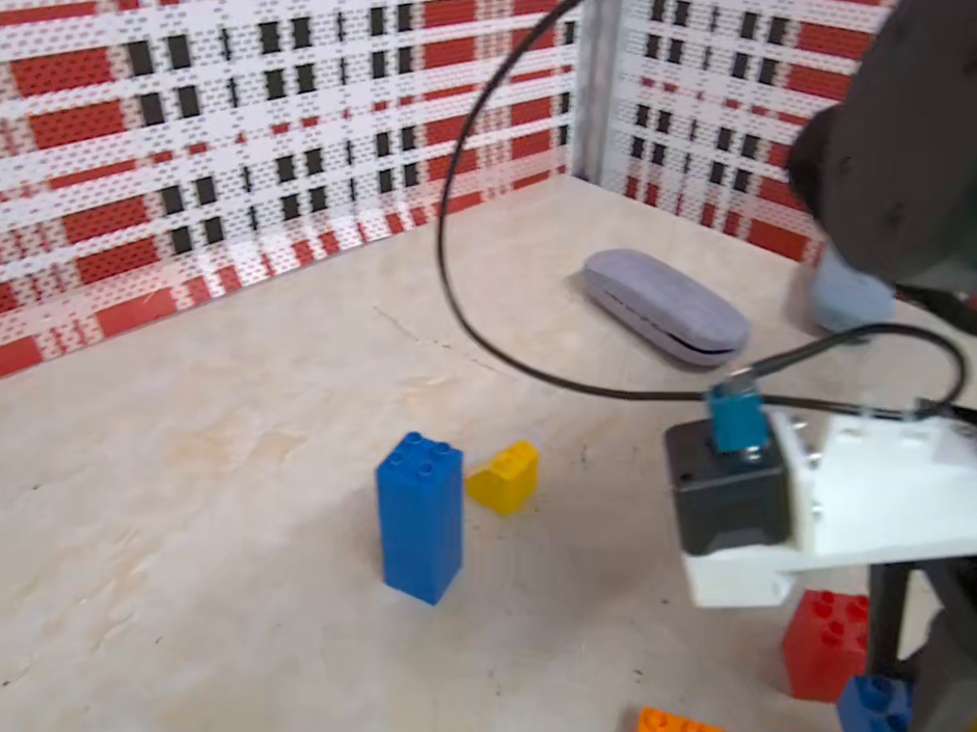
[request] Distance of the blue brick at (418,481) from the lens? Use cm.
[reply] About 32.3 cm
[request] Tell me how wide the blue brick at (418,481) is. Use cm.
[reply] About 4.0 cm
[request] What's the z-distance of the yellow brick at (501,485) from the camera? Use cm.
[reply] About 40.5 cm
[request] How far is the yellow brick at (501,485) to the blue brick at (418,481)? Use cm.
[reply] About 9.1 cm
